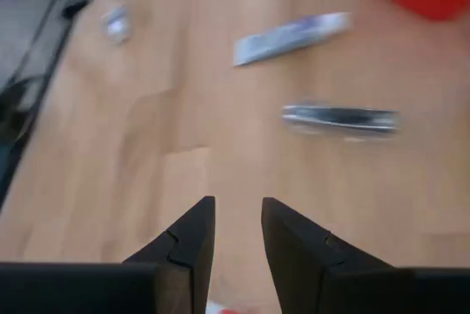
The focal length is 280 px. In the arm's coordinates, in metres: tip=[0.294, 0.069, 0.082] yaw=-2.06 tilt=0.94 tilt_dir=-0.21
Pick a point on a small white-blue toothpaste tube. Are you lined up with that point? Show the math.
Small white-blue toothpaste tube: at (307, 30)
Where the gripper would land if lowered vertically: (282, 253)
Error right in the image ≈ 0.045 m
Error up in the image ≈ 0.181 m
Image right, in the arm's axes = (cos(yaw), sin(yaw)) = (cos(-2.06), sin(-2.06)) = (-0.470, -0.883)
Image up, in the arm's axes = (-sin(yaw), cos(yaw)) = (0.883, -0.470)
Move = error right * image right + error up * image up = 0.045 * (-0.470, -0.883) + 0.181 * (0.883, -0.470) = (0.139, -0.125) m
Target = tip + move = (0.294, 0.069) + (0.139, -0.125) = (0.433, -0.056) m
Distance to move = sqrt(0.139^2 + (-0.125)^2) = 0.187 m
Lined up (within 0.02 m)? 0.187 >= 0.02, so no
